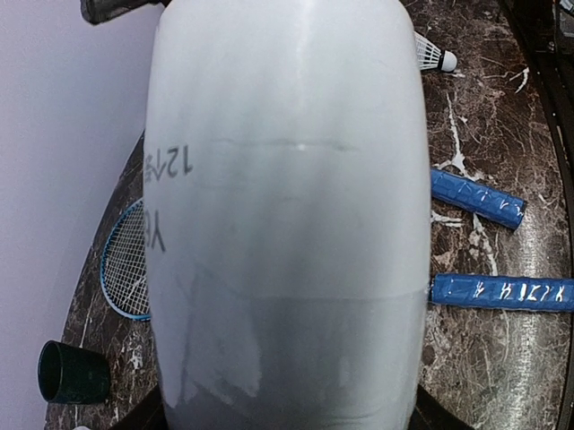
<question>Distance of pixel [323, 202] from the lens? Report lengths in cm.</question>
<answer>about 4.3 centimetres</answer>
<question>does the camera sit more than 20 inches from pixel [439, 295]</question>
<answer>no</answer>
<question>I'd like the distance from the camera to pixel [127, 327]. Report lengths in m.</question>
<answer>about 0.378 metres</answer>
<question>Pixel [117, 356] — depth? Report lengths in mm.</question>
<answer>about 364 millimetres</answer>
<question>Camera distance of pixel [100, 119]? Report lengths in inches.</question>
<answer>about 21.8 inches</answer>
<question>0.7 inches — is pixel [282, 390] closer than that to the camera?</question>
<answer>no</answer>
